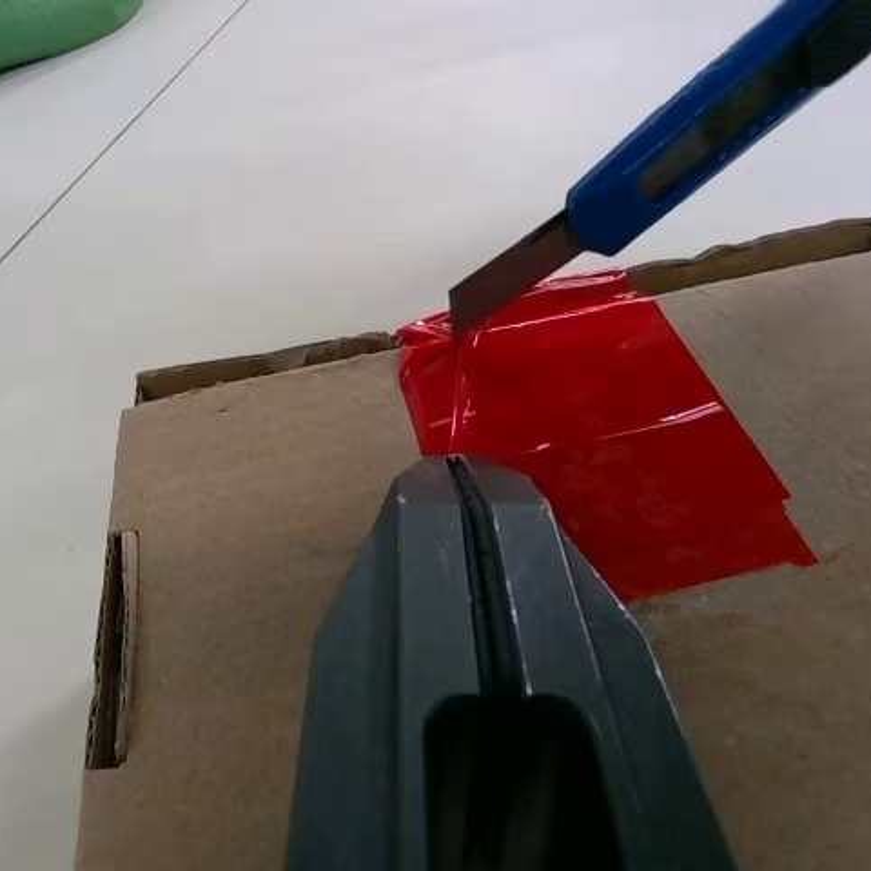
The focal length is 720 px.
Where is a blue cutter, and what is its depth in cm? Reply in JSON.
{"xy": [797, 53], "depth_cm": 9.5}
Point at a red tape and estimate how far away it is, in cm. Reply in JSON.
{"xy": [579, 389], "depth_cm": 11.7}
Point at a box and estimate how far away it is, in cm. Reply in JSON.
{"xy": [826, 681], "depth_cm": 8.2}
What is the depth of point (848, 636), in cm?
8.5
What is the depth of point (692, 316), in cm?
12.6
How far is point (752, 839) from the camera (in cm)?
7.1
